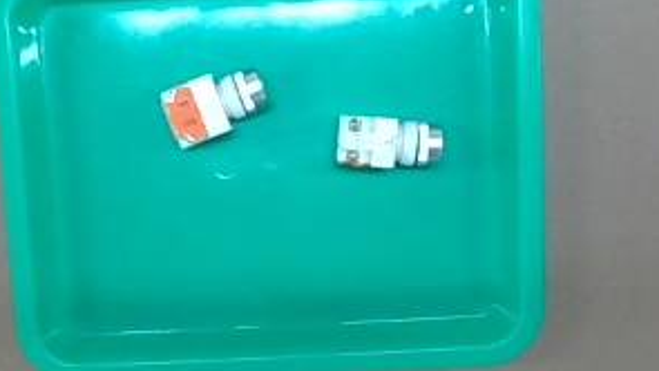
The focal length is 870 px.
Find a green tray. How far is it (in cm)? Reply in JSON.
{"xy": [226, 258], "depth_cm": 56.4}
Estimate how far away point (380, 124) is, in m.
0.515
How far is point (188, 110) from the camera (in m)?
0.519
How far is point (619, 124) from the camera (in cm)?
54.7
